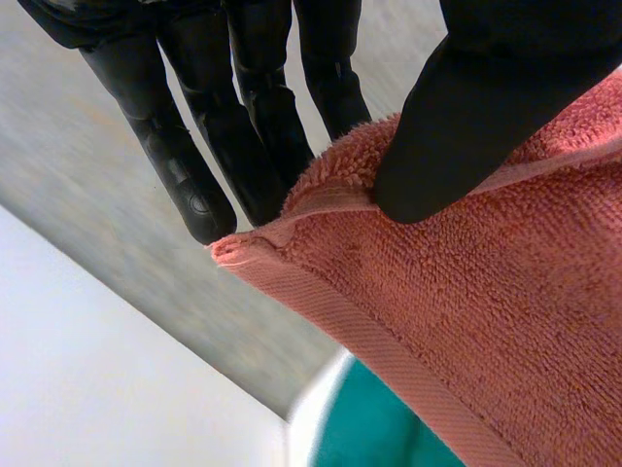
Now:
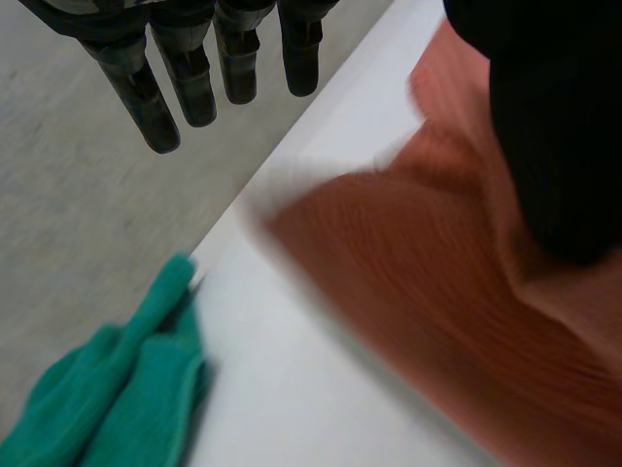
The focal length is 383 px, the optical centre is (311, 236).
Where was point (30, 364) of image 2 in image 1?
[292, 347]
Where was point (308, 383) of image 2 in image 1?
out of view
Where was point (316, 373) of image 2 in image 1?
out of view
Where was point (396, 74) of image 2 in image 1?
out of view
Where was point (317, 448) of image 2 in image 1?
out of view
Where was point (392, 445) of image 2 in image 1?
out of view
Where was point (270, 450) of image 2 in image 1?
out of view
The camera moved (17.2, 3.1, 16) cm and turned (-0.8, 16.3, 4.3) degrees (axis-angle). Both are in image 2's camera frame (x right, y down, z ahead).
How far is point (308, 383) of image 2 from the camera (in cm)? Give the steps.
Match in image 1: out of view, so can't triangulate
Depth: about 18.0 cm
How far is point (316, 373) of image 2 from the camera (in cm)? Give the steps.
Match in image 1: out of view, so can't triangulate
Depth: about 18.1 cm
